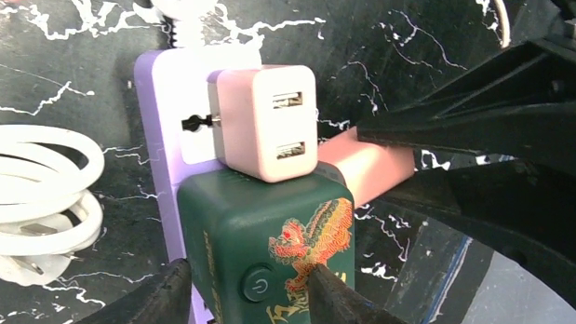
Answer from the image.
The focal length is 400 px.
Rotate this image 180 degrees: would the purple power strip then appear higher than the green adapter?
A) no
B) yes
A)
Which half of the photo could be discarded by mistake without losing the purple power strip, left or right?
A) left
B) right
B)
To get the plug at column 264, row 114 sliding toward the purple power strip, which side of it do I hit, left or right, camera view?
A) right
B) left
A)
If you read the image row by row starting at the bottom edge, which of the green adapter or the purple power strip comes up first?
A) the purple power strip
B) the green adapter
B)
